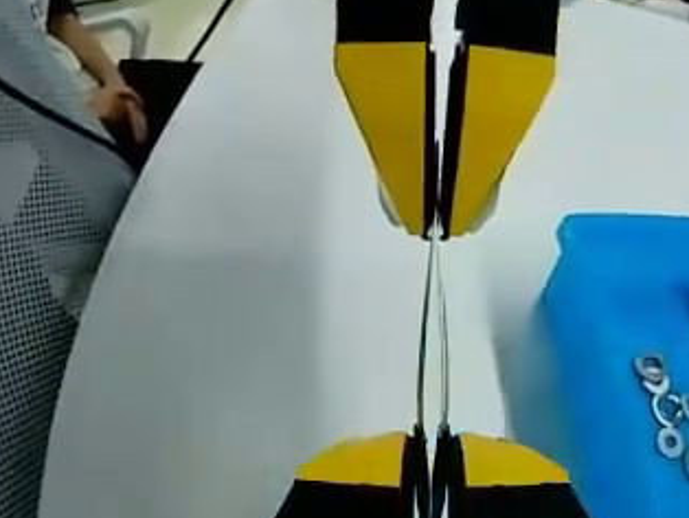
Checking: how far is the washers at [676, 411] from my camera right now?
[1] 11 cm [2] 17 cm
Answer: [2]
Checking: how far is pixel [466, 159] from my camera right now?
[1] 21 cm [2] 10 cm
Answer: [2]
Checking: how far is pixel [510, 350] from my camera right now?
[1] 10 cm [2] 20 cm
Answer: [2]
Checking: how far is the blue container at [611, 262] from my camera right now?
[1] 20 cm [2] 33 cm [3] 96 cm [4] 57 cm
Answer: [1]
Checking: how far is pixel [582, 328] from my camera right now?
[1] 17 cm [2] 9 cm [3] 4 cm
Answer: [1]
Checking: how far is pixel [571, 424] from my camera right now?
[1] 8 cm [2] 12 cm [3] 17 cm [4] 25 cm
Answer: [3]
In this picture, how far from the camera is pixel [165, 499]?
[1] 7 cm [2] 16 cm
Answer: [2]
